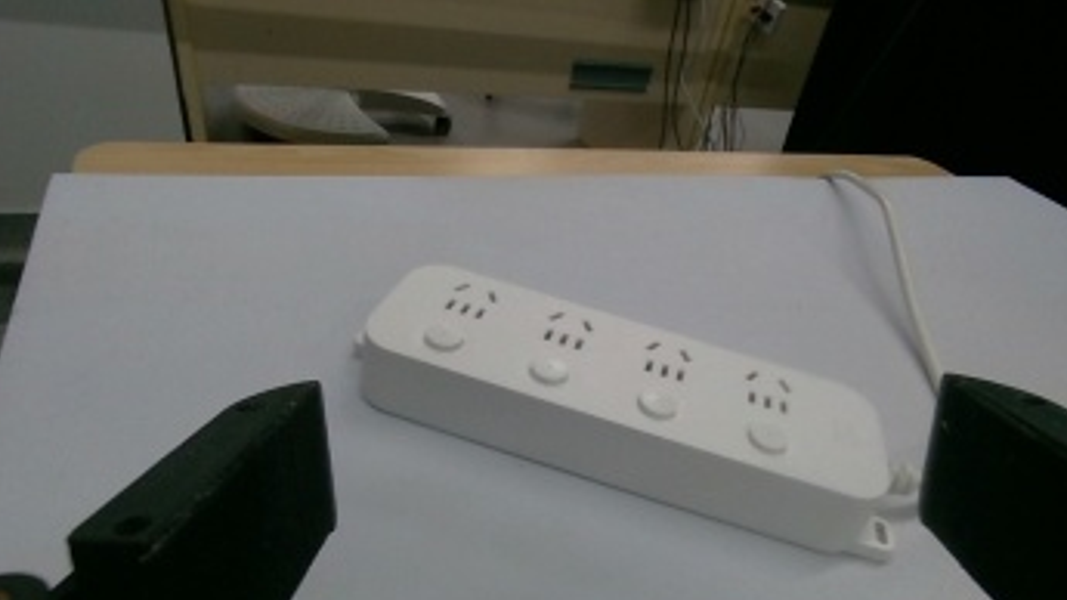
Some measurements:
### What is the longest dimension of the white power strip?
about 19.9 cm

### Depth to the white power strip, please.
about 24.5 cm

